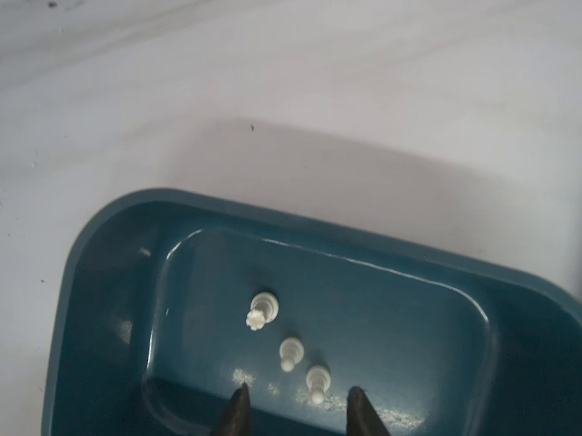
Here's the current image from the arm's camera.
In this image, the depth of the teal tray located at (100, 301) is roughly 159 mm.
The left/right displacement of the teal tray relative to the tool tip is 105 mm left.
